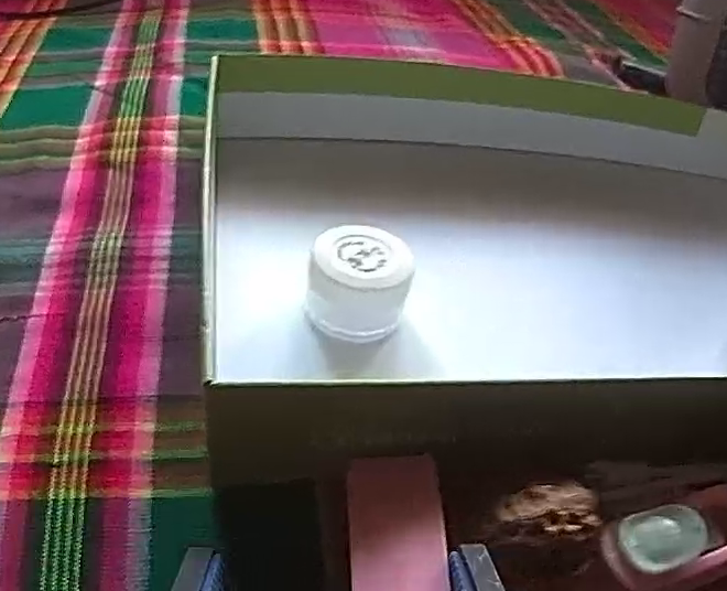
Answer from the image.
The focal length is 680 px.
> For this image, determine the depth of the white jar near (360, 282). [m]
Depth: 0.167 m.
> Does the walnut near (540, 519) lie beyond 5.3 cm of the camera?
yep
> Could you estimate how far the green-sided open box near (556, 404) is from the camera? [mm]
It's roughly 135 mm from the lens.
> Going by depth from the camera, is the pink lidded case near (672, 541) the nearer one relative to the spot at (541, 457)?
yep
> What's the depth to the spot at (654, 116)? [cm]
25.9 cm, roughly.
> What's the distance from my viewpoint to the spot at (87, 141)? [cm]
23.8 cm from the camera.
